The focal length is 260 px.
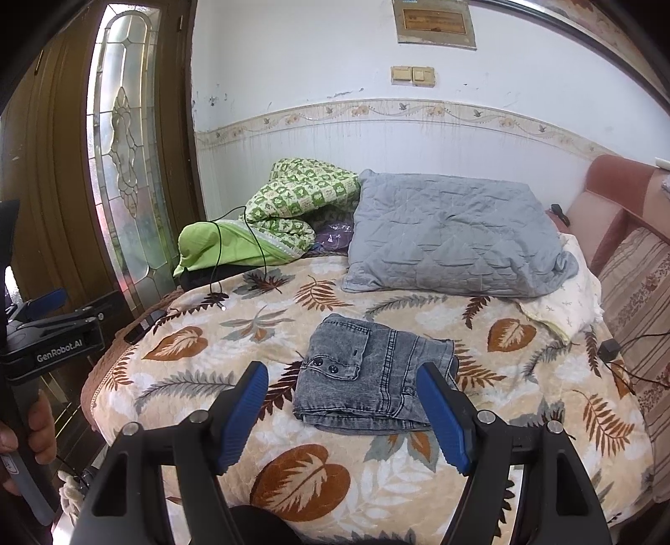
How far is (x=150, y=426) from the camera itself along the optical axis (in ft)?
1.034

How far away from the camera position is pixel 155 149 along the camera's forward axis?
0.792m

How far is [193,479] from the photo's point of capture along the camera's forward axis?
50mm

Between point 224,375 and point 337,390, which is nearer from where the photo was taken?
point 337,390

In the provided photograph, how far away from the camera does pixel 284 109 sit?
0.909 m

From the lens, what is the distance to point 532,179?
770mm

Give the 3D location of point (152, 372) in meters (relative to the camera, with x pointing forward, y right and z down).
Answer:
(0.413, -0.388, 0.160)

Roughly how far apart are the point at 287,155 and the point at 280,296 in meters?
0.729

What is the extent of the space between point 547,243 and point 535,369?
0.352 metres

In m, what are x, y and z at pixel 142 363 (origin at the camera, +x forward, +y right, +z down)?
(0.432, -0.438, 0.150)

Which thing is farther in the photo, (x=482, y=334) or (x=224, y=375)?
(x=482, y=334)

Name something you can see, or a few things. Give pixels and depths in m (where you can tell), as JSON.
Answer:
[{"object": "grey quilted pillow", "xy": [452, 239], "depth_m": 0.604}, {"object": "leaf-patterned bedspread", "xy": [201, 377], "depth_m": 0.419}, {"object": "sofa", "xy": [637, 285]}, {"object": "green checked blanket", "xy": [293, 201], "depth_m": 0.745}]

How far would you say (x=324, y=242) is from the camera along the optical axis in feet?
2.791

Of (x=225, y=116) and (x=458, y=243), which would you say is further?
(x=225, y=116)

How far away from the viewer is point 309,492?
0.263 m

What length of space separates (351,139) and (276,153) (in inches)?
14.16

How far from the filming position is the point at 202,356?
46.6cm

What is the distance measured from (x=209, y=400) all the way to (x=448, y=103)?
1193 millimetres
